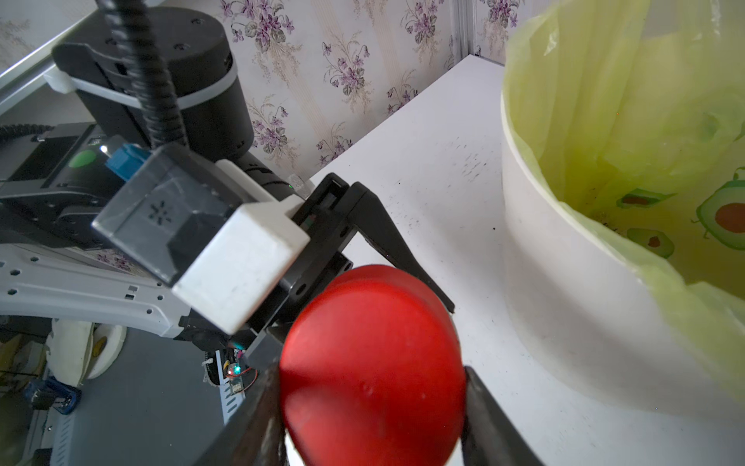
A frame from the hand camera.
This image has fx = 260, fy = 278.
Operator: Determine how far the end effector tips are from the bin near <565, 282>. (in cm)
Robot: 11
